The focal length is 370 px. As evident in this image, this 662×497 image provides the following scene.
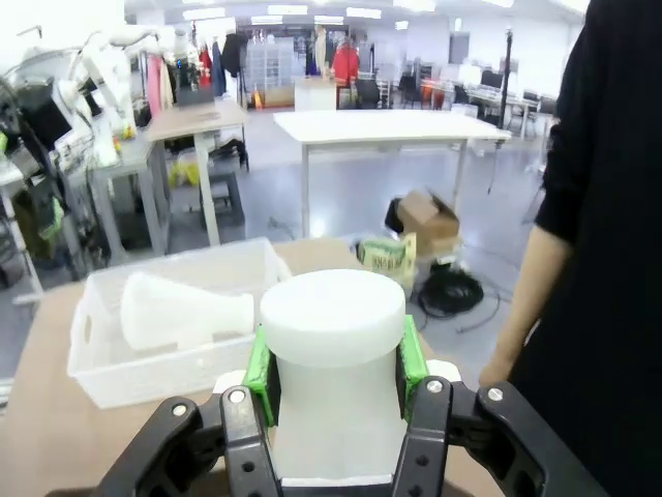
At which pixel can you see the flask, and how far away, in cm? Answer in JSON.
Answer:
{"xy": [181, 309], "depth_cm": 45.1}

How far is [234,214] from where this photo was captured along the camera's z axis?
291.4 cm

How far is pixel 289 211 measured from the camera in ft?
9.758

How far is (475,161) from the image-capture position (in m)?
4.270

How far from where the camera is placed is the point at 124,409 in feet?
1.237

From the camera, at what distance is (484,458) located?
0.094 meters

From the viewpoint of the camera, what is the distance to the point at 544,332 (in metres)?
0.410

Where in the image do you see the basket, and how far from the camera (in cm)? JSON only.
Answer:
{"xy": [164, 368], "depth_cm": 36.6}

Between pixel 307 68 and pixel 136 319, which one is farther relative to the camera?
pixel 307 68

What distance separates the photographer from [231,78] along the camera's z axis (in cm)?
371.1

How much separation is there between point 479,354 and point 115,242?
2080mm

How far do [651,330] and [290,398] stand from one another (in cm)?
31.7

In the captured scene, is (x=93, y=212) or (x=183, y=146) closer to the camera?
(x=93, y=212)

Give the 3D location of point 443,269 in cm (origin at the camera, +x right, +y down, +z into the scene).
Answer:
(65.7, 6.8, 215.3)

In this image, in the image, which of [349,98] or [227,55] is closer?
[227,55]

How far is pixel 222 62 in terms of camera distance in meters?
3.450

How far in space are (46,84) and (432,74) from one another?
20.707 ft

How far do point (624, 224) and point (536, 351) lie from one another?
0.213m

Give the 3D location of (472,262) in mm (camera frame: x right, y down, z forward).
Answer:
(910, 27, 2324)
